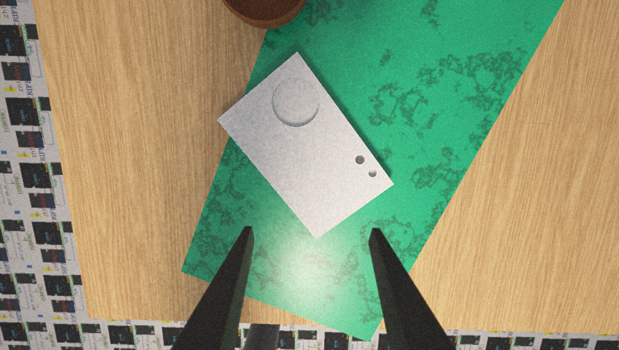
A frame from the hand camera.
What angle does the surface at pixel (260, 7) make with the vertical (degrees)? 90°
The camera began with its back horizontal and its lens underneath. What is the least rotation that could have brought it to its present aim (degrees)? 12°
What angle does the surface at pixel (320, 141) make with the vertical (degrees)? 90°
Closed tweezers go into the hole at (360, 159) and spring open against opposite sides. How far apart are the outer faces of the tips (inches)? 0.4 inches
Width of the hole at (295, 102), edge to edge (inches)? 2.1 inches
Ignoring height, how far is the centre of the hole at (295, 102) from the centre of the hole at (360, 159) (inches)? 3.9 inches
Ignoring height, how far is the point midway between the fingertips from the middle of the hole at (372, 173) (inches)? 2.8 inches
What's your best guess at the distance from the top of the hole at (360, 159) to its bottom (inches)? 0.5 inches
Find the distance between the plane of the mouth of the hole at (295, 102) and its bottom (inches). 0.2 inches
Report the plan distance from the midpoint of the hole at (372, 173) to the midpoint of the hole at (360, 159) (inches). 0.9 inches
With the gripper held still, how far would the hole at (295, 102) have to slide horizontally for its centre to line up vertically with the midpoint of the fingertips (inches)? 3.3 inches
